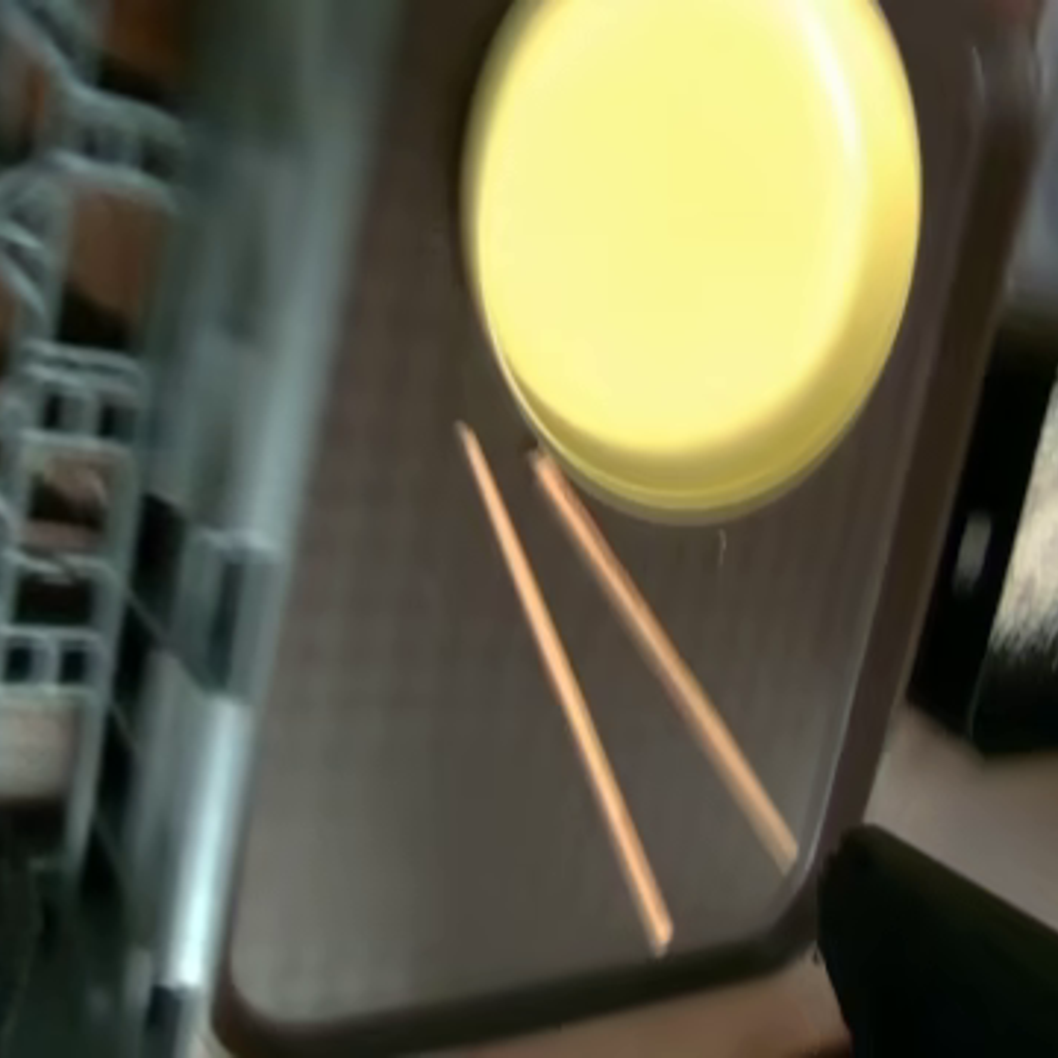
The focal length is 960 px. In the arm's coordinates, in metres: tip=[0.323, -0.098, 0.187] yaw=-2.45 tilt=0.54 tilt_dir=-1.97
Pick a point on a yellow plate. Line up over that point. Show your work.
Yellow plate: at (697, 171)
Spot straight below the gripper: (103, 523)
Gap right in the image ≈ 0.200 m
Gap up in the image ≈ 0.105 m
Image right, in the arm's axes = (cos(yaw), sin(yaw)) = (cos(-2.45), sin(-2.45)) = (-0.770, -0.638)
Image up, in the arm's axes = (-sin(yaw), cos(yaw)) = (0.638, -0.770)
Move = gap right * image right + gap up * image up = 0.200 * (-0.770, -0.638) + 0.105 * (0.638, -0.770) = (-0.087, -0.208) m
New position = tip + move = (0.323, -0.098) + (-0.087, -0.208) = (0.236, -0.306) m
Length of the move = sqrt((-0.087)^2 + (-0.208)^2) = 0.225 m
Lined up to begin with (within 0.02 m)? 0.225 >= 0.02, so no
